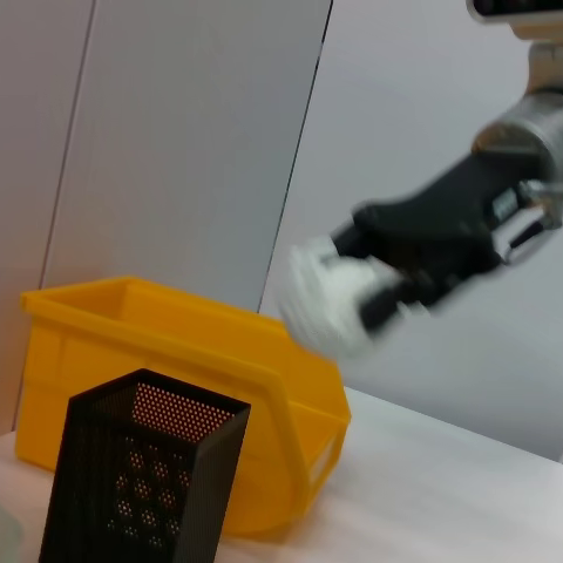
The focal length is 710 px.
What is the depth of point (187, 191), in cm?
68.5
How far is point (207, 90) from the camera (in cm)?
66.7
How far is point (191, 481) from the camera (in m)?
0.346
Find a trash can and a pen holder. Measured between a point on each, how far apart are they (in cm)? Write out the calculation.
Trash can: pixel (196, 375), depth ≈ 46.2 cm
Pen holder: pixel (137, 481), depth ≈ 35.3 cm
Gap across the image ≈ 3.9 cm
Depth gap = 46.2 - 35.3 = 10.9 cm
Total distance = √(gap across the image² + depth gap²) = √(3.9² + 10.9²) = 11.6 cm
